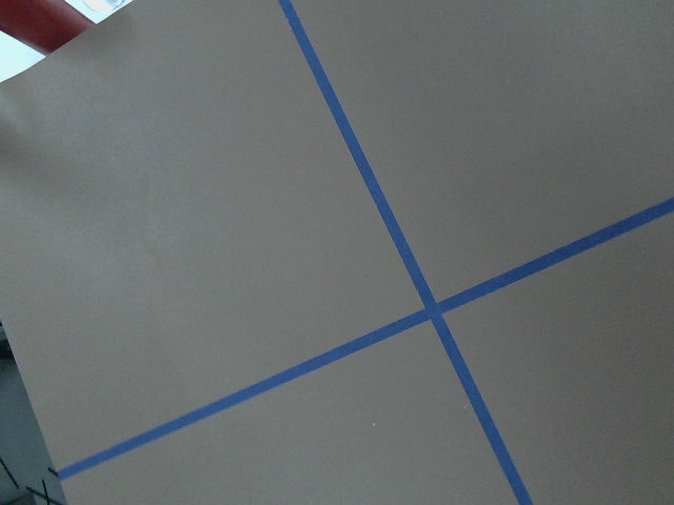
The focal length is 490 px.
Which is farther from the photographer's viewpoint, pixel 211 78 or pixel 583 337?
pixel 211 78

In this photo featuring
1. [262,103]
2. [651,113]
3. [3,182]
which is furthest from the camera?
[3,182]

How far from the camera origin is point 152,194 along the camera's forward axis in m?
0.459

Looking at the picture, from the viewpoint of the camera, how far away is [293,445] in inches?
16.64

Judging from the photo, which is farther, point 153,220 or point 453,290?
point 153,220

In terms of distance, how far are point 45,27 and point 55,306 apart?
270 mm

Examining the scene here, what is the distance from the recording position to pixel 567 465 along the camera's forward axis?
0.379m

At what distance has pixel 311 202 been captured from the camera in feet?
1.403

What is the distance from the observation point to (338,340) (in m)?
0.418

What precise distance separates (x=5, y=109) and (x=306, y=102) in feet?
1.044

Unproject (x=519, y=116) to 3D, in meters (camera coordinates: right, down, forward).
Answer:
(0.148, -0.112, 0.396)

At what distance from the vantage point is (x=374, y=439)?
409 millimetres

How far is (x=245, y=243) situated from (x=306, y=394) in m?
0.143

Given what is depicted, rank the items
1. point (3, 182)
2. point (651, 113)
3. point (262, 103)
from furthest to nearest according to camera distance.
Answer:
1. point (3, 182)
2. point (262, 103)
3. point (651, 113)

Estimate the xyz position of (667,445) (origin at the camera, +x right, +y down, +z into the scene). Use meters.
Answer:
(0.248, 0.144, 0.365)

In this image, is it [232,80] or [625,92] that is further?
[232,80]

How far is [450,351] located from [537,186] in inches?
5.92

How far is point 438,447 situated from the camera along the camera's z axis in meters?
0.398

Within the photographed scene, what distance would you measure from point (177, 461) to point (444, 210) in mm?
327

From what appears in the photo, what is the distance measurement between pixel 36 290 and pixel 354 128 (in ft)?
1.139

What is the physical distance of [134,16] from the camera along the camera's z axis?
1.544 feet

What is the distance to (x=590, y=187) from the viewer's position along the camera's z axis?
38.3 cm

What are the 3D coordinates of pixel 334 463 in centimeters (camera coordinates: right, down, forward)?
(-0.2, 17.8, 41.5)
